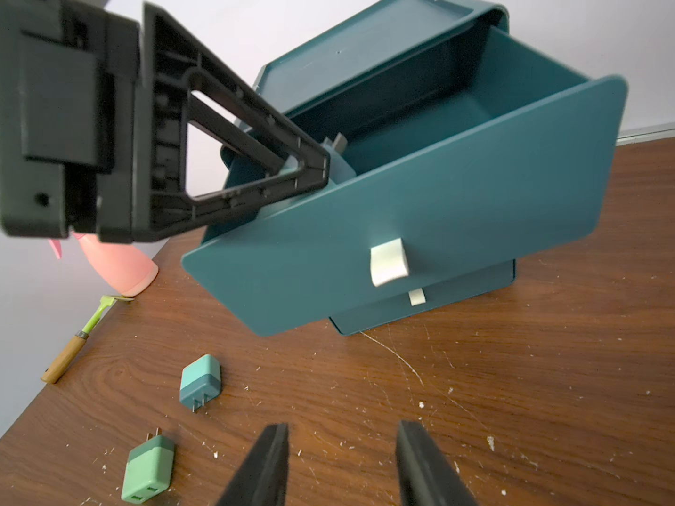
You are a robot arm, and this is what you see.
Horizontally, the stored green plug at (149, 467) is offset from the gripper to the left.
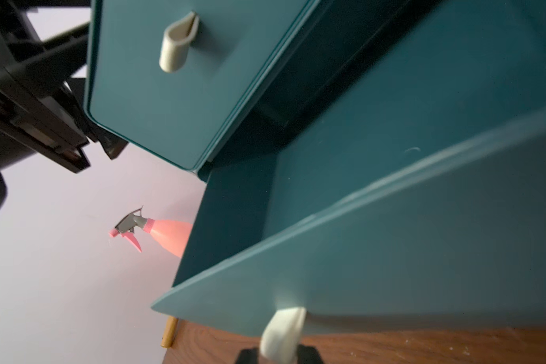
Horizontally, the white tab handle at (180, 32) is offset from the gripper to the left.
